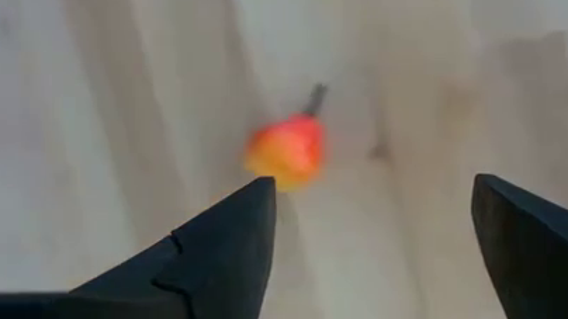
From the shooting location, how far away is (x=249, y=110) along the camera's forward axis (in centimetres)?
19.6

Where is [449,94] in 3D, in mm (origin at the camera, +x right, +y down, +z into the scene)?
(70, -27, 187)

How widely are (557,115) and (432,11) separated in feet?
0.23

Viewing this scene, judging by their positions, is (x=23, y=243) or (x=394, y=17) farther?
(x=23, y=243)

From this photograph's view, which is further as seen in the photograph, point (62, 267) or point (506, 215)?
point (62, 267)

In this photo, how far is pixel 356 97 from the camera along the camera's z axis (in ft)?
0.63

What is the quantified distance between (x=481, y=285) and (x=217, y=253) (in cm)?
16.0

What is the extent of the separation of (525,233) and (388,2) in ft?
0.44

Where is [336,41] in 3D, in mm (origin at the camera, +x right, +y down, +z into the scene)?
(22, -50, 189)

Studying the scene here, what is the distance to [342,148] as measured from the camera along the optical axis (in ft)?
0.64

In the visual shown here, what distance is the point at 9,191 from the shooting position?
209 mm

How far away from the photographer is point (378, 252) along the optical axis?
19.7cm

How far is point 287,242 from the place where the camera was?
0.656 feet

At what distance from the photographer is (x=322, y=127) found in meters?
0.19

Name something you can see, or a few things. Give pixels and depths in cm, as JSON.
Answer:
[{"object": "small orange fruit", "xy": [284, 148], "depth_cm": 17.7}]

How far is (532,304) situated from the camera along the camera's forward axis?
0.08 metres

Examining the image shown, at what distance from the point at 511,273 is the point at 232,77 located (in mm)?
139
